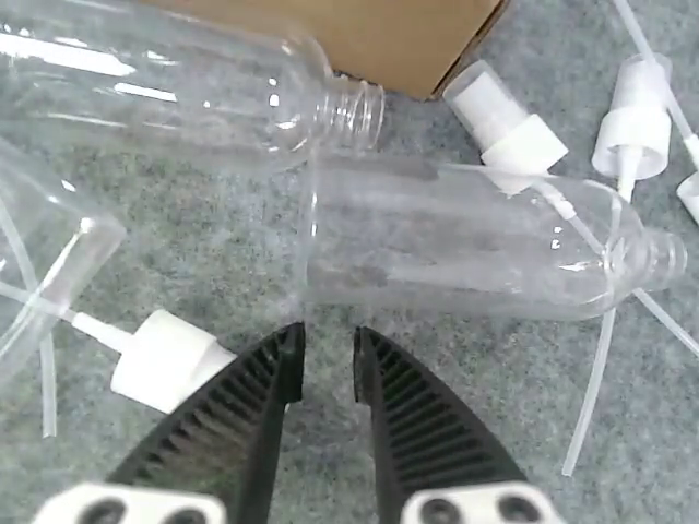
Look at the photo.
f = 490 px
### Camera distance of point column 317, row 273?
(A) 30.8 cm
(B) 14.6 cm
B

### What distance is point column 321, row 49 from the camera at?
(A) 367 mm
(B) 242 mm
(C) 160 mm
C

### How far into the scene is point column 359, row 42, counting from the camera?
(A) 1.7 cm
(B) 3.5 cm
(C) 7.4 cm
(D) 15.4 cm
D

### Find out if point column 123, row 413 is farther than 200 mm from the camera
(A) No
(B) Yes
A

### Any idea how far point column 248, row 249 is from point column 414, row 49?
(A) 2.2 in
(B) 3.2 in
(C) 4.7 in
B

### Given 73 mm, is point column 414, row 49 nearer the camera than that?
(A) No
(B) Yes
A

